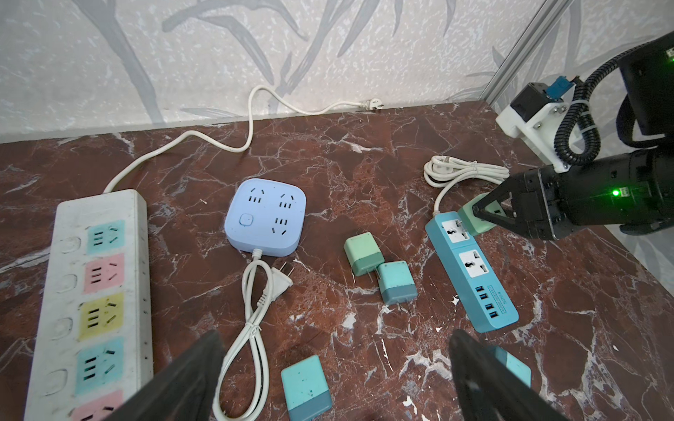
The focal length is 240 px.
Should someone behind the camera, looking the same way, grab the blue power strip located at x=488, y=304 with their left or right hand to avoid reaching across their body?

right

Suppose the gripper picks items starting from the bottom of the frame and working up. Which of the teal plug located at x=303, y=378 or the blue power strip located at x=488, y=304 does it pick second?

the blue power strip

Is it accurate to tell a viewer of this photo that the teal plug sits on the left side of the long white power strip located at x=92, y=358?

no

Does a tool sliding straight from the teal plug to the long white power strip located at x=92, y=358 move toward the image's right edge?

no

